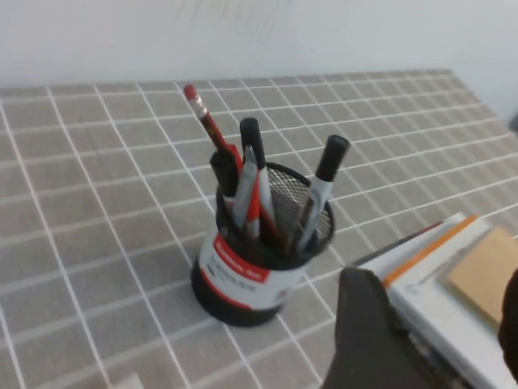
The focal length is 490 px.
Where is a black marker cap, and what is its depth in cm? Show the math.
Position in the image: (337, 145)
Edges: (320, 179), (341, 137)
Apparent span = √((341 - 320)² + (179 - 137)²) = 47 px
Real span ≈ 3.1 cm
Distance from the camera = focal length · real span / apparent span = 490 · 3.1 / 47 = 32.3 cm
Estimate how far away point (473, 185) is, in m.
0.646
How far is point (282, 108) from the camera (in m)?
0.635
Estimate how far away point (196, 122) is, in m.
0.557
